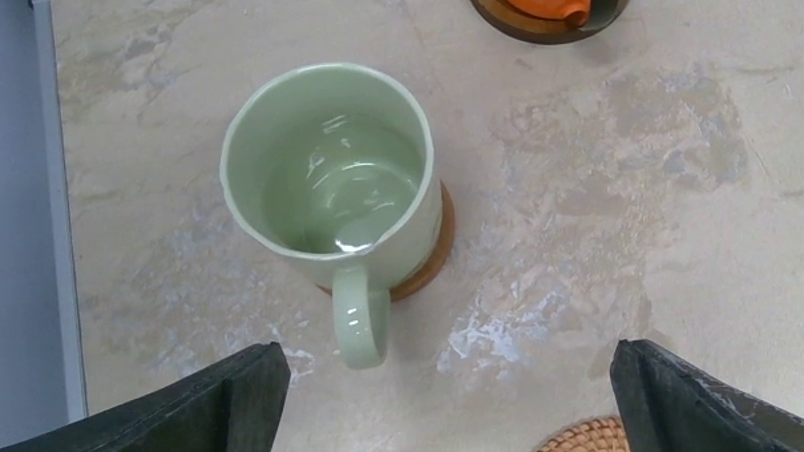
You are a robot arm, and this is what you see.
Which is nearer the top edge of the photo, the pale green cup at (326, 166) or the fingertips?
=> The pale green cup at (326, 166) is nearer the top of the photo than the fingertips.
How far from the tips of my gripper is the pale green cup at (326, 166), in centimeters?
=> 19.7 cm in a straight line.
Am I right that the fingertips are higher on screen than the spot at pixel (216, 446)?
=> Yes.
